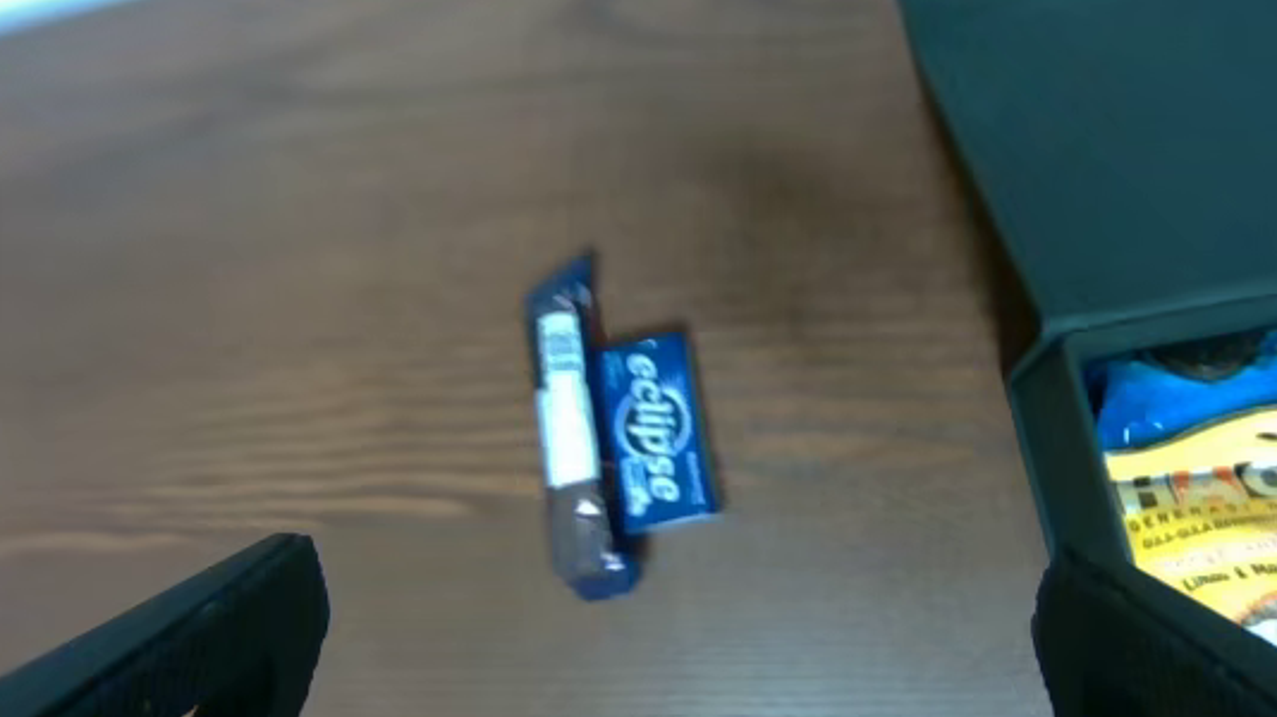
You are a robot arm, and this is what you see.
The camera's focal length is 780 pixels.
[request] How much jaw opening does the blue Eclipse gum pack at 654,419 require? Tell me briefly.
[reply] About 3.8cm across.
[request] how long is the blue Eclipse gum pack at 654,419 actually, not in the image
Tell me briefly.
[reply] I'd put the blue Eclipse gum pack at 654,419 at 7.6cm.
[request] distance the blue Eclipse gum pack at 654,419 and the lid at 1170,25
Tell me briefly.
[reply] Around 27.5cm.
